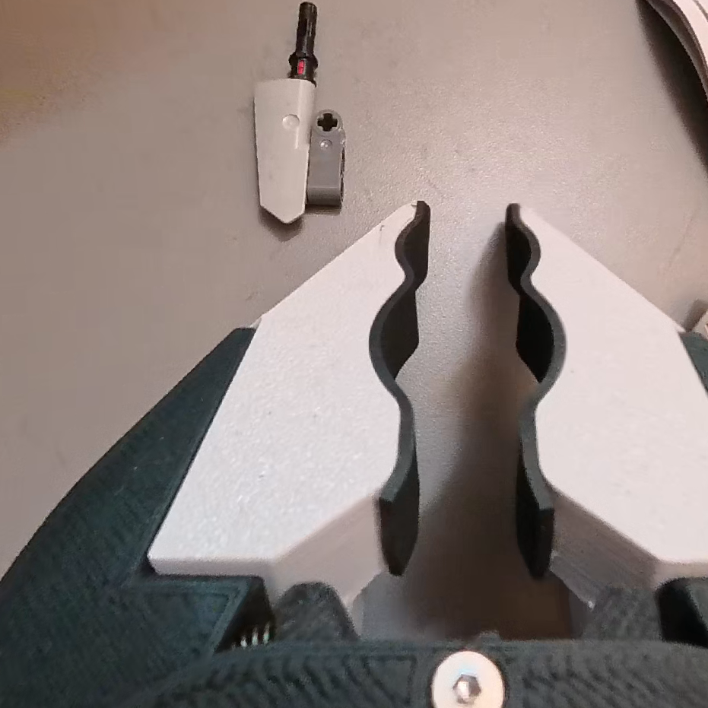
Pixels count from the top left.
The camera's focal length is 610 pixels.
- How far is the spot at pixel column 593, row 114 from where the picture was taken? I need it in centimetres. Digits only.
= 15.2
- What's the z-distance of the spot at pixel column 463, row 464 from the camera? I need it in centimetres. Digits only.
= 14.3
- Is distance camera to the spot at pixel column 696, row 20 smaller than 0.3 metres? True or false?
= True.
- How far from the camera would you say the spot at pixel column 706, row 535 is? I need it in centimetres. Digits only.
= 6.3
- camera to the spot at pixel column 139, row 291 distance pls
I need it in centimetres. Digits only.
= 15.3
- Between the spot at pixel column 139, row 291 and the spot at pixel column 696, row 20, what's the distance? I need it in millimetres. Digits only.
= 157
